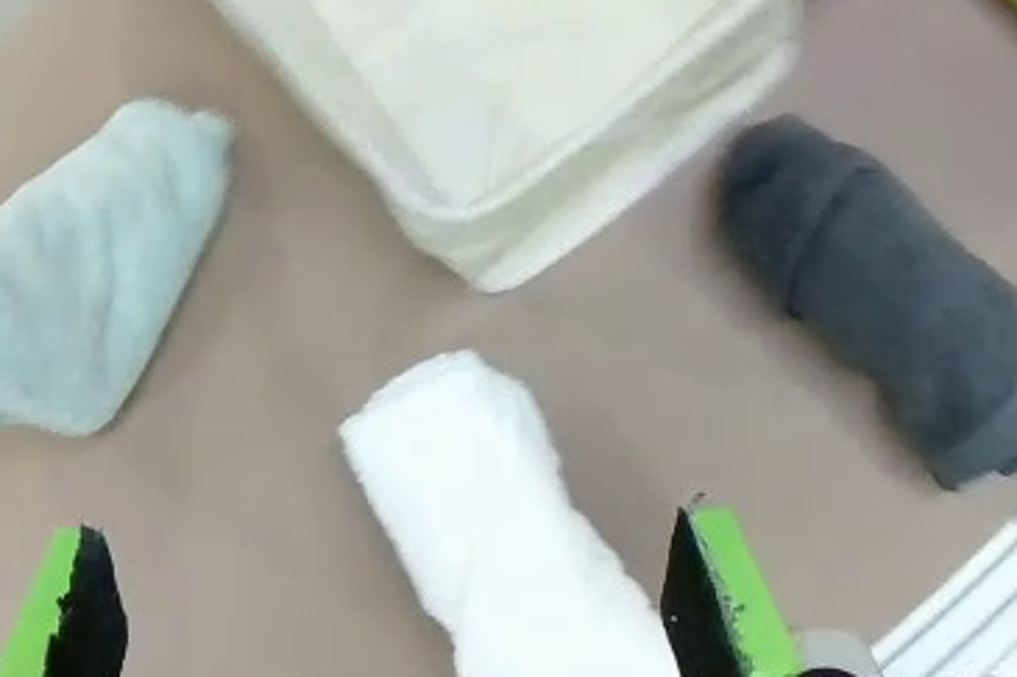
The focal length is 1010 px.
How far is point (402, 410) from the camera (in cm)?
45.2
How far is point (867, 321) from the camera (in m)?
0.42
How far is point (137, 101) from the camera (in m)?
0.58
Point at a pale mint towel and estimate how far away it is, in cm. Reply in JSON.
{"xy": [29, 327], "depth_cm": 45.0}
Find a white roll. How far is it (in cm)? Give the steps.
Location: (564, 650)
Endpoints: (442, 624), (604, 543)
Apparent size = √((604 - 442)² + (624 - 543)²) = 181 px
Actual size ≈ 8.2 cm
Depth = focal length × actual size / apparent size = 1010 × 8.2 / 181 = 45.8 cm
